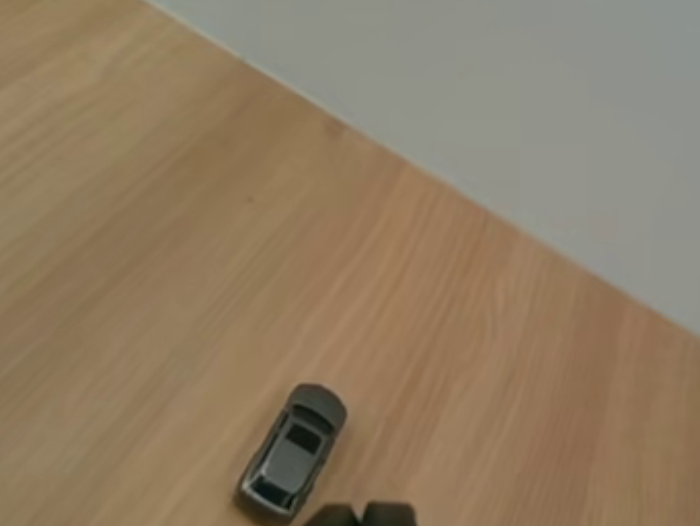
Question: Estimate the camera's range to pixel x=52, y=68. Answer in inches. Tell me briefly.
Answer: Roughly 17.5 inches.

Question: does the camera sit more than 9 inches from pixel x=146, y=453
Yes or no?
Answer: Yes.

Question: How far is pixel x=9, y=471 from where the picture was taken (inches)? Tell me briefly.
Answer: I'd say 11.7 inches.

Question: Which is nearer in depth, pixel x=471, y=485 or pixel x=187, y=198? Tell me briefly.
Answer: It's pixel x=471, y=485.

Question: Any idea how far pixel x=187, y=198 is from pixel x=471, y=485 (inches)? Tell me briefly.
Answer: About 7.9 inches, straight-line.

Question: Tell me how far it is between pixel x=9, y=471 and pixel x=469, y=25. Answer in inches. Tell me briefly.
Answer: It's about 12.1 inches.

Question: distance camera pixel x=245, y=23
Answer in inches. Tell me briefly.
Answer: It's about 19.4 inches away.

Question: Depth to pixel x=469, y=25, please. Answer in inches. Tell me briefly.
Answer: It's roughly 17.1 inches from the lens.

